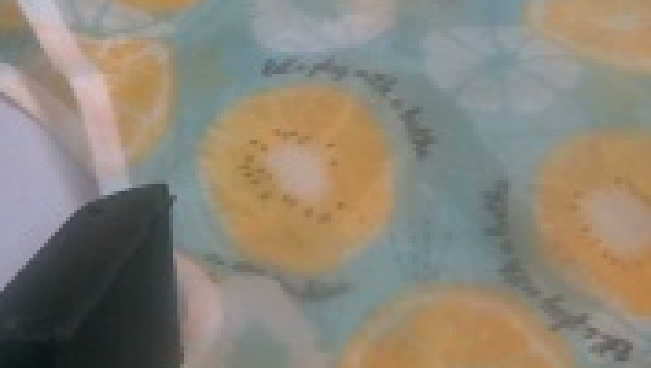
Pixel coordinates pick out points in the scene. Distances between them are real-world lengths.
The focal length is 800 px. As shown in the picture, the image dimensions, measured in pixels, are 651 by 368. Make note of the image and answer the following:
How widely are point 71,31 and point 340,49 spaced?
76 millimetres

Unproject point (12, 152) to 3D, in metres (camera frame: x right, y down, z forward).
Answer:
(-0.080, -0.008, 0.207)

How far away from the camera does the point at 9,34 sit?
22.7 centimetres

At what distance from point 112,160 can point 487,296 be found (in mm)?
97

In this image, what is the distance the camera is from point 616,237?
197 mm

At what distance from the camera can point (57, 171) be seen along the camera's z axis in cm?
20.4

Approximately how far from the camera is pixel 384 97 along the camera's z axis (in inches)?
8.56

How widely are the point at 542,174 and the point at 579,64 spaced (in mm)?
39

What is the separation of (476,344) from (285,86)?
86mm

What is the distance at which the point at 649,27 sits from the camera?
0.229m

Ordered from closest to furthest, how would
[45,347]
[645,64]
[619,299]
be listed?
1. [45,347]
2. [619,299]
3. [645,64]

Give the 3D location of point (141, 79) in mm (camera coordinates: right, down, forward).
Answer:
(-49, -28, 216)

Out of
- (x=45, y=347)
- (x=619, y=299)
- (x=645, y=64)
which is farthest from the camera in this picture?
(x=645, y=64)

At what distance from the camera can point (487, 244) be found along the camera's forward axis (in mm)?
196

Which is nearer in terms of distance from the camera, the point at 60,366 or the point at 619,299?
the point at 60,366

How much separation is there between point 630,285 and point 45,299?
0.153 m

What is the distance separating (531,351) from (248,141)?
0.287ft

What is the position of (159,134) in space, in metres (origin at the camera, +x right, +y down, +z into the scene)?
(-0.042, -0.013, 0.207)

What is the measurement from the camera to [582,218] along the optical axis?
7.84 inches

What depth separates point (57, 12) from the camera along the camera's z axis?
0.229 metres

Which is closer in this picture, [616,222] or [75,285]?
[75,285]

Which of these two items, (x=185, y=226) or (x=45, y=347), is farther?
(x=185, y=226)

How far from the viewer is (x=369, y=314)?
0.607ft
